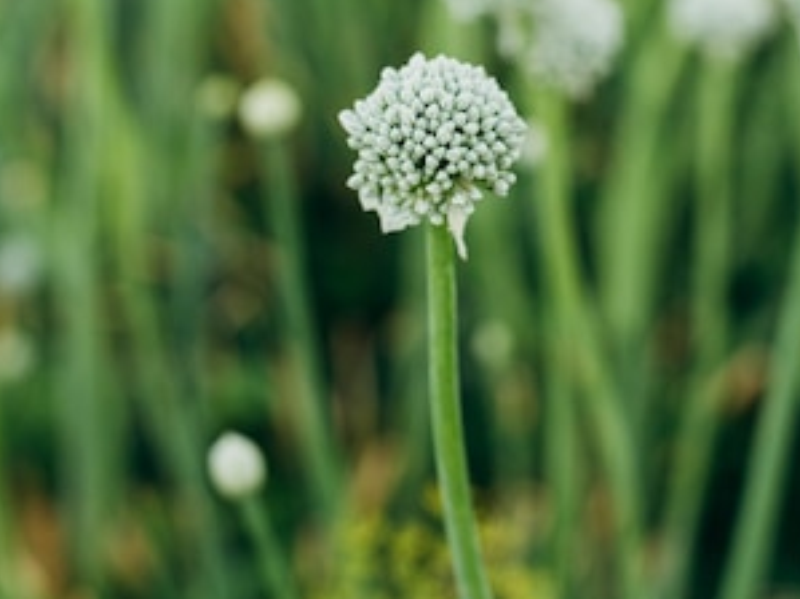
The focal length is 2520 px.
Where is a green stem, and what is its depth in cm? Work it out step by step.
Position in the image: (303, 330)
Edge pixels: (271, 140), (333, 522)
Span in the image = sqrt((333 - 271)^2 + (522 - 140)^2) = 387 px
Physical span: about 14.7 cm
Depth = focal length * physical span / span in the image = 2520 * 14.7 / 387 = 95.7 cm
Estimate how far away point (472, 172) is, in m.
0.688
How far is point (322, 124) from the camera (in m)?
1.346
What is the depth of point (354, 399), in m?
1.230
